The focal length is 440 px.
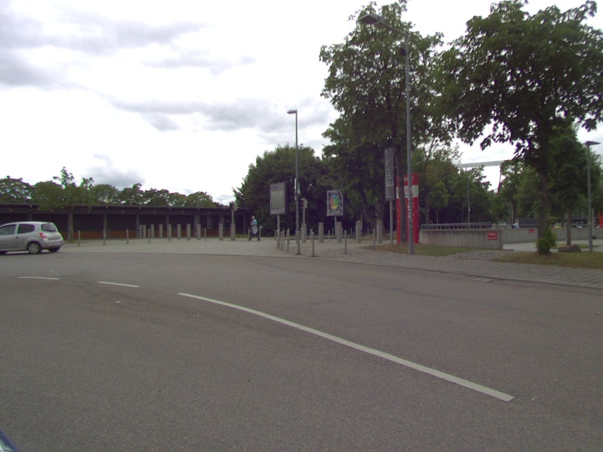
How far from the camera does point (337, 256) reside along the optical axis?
621 inches

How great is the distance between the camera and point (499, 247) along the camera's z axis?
1745cm

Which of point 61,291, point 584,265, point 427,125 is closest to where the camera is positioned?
point 61,291

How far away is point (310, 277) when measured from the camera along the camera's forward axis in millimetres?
10469

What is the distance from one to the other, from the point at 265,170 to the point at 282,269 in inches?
1542

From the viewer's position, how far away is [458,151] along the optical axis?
42025 millimetres

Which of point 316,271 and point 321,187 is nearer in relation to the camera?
point 316,271

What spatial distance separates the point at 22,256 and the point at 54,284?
10550 millimetres

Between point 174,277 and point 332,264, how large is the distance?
468 centimetres

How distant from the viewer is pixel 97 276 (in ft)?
37.8

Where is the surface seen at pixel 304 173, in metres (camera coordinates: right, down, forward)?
(0.47, -6.03, 50.91)

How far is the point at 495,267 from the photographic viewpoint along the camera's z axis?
36.7 feet

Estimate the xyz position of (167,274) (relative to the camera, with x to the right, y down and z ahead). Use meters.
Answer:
(-3.35, 1.19, 11.35)

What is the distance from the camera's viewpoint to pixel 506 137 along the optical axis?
12.7m

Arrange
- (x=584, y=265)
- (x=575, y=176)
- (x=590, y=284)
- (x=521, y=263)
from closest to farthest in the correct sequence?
(x=590, y=284) < (x=584, y=265) < (x=521, y=263) < (x=575, y=176)

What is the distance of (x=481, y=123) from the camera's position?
40.7 ft

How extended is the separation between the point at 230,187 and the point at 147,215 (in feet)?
41.1

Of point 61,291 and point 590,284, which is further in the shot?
point 61,291

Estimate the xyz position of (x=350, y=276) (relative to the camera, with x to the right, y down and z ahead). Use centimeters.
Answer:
(120, 118, 1043)

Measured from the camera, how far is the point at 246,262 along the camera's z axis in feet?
47.4

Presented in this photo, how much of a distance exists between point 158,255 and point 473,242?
13303 millimetres

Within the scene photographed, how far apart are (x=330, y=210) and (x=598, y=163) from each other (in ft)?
93.0

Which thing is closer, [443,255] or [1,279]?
[1,279]
